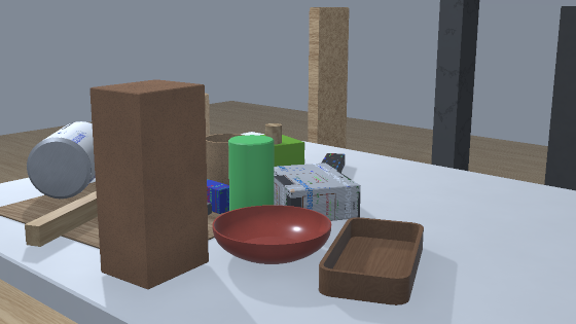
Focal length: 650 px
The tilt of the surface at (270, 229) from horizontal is 35°.
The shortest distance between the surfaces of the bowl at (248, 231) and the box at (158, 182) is 0.007 m.
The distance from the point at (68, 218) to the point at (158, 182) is 0.186 m.
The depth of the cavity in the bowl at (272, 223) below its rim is 0.026 m.
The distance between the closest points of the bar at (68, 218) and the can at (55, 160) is 0.028 m.
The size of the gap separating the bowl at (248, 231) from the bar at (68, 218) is 0.159 m.
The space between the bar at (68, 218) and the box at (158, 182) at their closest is 0.095 m.
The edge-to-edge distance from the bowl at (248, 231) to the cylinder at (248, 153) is 0.016 m.
